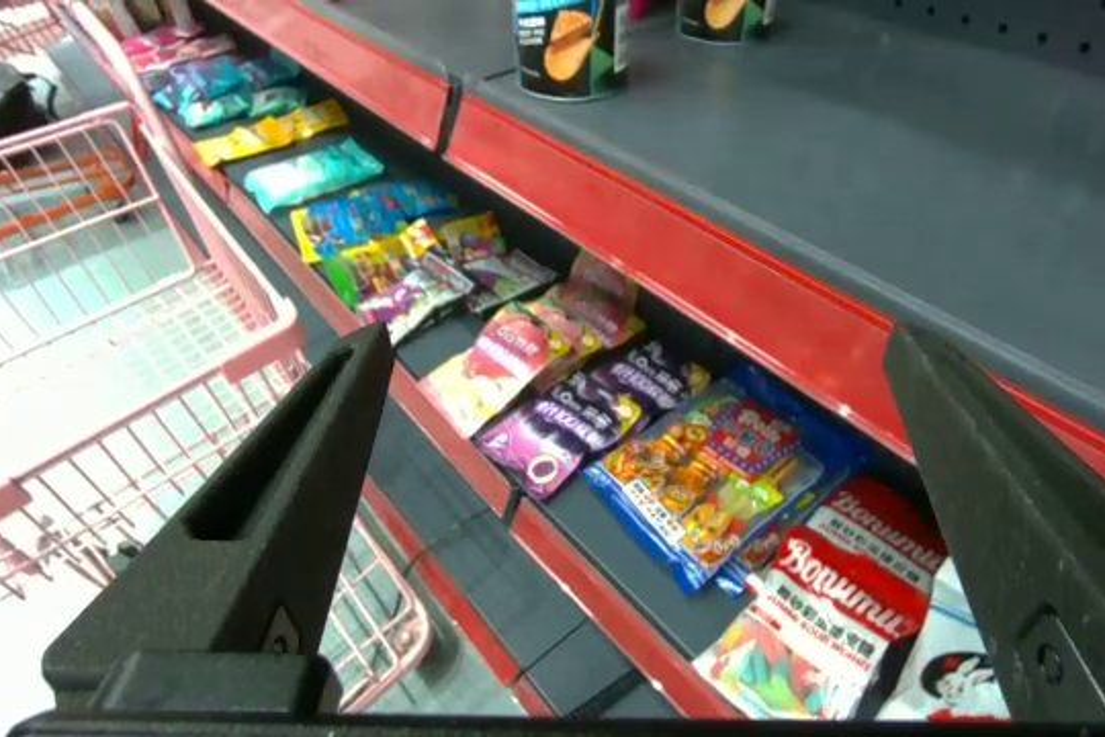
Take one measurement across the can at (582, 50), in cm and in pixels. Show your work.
Physical size ≈ 5.9 cm
Endpoints: (516, 50), (625, 50)
Apparent size = 625 - 516 = 109 px
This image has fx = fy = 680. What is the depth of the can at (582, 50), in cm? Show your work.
Distance = focal length · physical size / apparent size = 680 · 5.9 / 109 = 36.8 cm
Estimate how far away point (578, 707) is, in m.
0.938
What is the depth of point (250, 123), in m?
1.308
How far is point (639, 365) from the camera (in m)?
0.809
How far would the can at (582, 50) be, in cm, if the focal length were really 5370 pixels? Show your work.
Distance = focal length · physical size / apparent size = 5370 · 5.9 / 109 = 290.7 cm
